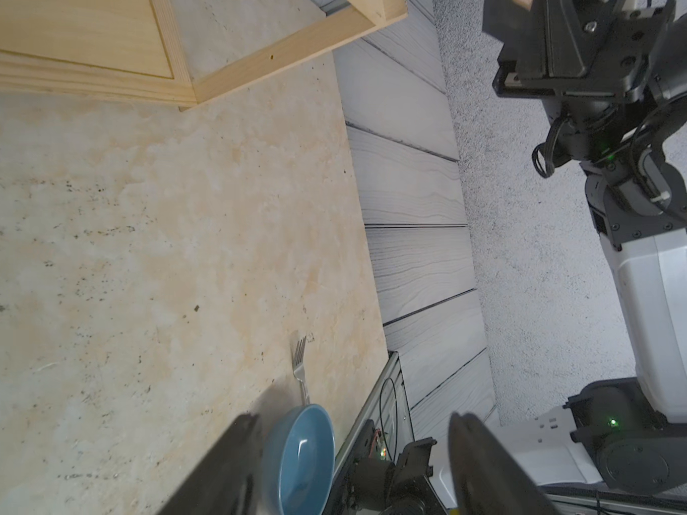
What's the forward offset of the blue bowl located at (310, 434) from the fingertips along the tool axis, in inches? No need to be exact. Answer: 8 in in the pointing direction.
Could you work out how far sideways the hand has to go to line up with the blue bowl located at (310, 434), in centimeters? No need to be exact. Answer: It comes to 4 cm left.
